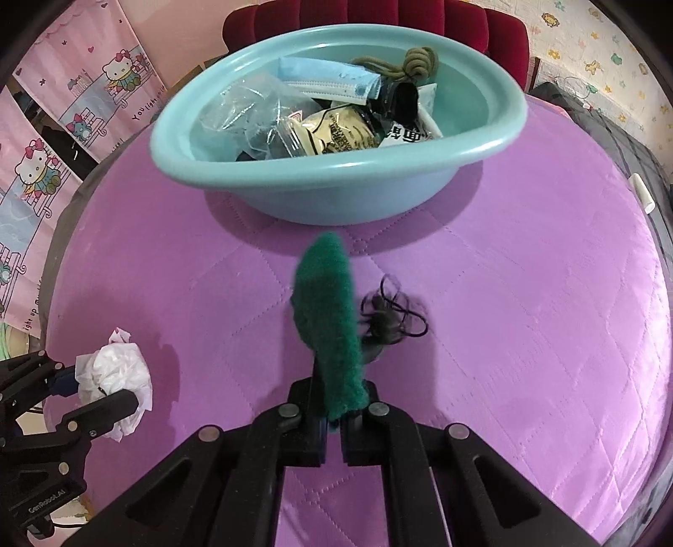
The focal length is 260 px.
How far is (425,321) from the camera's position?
150mm

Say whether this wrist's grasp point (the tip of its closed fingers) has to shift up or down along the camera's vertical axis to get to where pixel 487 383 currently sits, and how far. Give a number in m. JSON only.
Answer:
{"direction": "down", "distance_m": 0.019}

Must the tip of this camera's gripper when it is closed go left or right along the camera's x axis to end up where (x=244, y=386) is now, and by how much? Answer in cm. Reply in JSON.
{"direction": "left", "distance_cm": 5.8}

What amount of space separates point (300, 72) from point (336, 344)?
0.703 ft

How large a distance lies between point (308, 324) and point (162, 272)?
17.0 centimetres

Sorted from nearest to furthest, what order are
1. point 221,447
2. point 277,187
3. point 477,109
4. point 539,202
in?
point 221,447
point 277,187
point 477,109
point 539,202

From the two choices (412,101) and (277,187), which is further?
(412,101)

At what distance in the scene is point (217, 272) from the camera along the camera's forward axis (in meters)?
0.185

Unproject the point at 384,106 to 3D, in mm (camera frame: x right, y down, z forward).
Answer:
(39, -137, 152)

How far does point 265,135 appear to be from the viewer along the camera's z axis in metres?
0.148

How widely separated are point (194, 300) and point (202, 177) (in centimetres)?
11.7

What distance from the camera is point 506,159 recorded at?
182 mm

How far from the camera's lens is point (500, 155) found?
185 mm

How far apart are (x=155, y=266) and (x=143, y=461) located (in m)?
0.178

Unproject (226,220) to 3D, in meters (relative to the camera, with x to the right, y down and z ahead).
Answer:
(-0.089, -0.061, 0.201)

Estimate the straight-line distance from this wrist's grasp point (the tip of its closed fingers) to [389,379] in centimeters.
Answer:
3.8

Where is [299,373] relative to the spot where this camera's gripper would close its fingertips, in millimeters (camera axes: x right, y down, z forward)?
(-21, 13, 23)

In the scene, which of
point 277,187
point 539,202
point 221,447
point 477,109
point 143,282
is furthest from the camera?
point 143,282

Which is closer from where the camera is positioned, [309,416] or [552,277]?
[309,416]

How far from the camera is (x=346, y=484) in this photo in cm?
12.4

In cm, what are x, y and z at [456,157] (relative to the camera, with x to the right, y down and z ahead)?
(4.6, -4.9, 7.8)

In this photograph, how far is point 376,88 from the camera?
152mm

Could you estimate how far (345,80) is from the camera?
148 millimetres

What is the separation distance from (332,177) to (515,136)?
9.1 cm

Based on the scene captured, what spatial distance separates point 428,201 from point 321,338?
14.5 cm

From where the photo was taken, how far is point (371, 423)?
0.077m
